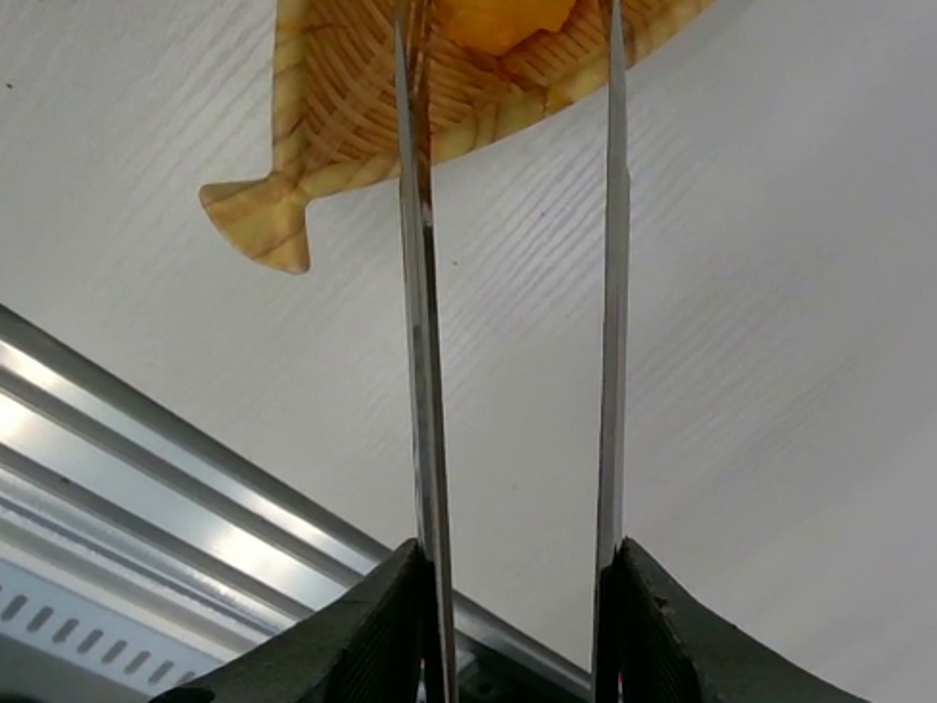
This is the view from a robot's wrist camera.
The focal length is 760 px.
| the food at x=486, y=12 distance from fingertips | 5.6 inches |
